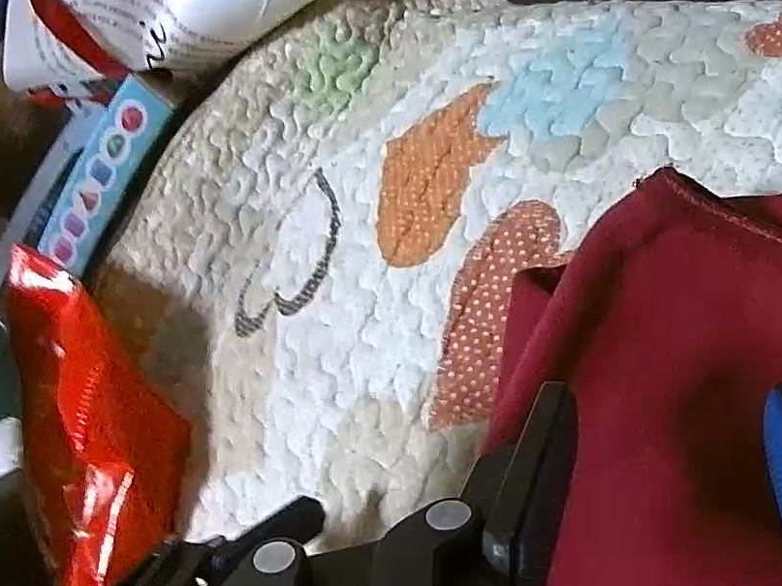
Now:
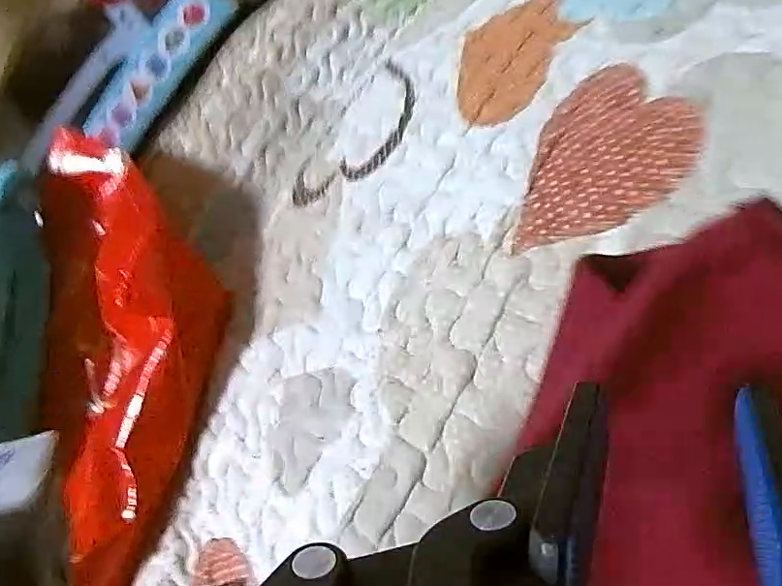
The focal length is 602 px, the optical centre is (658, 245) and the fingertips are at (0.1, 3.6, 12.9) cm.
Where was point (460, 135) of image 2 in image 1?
[379, 276]
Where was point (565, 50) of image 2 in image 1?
[479, 177]
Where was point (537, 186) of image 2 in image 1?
[450, 350]
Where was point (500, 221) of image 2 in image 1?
[416, 389]
